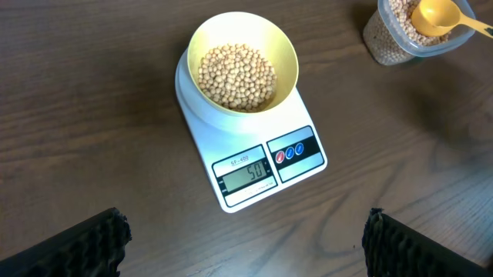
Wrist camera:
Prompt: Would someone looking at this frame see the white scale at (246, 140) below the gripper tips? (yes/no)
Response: No

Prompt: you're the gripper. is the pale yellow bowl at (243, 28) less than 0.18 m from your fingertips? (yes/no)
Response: No

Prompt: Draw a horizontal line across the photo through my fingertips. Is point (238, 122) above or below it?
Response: Above

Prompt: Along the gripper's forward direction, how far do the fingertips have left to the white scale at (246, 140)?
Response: 201 mm

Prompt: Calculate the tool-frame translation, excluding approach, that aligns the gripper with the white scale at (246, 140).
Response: 2 mm left and 63 mm down

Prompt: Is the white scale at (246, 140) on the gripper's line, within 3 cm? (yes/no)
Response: No

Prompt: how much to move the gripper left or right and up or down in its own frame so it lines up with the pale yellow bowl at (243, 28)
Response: 6 mm left and 60 mm up

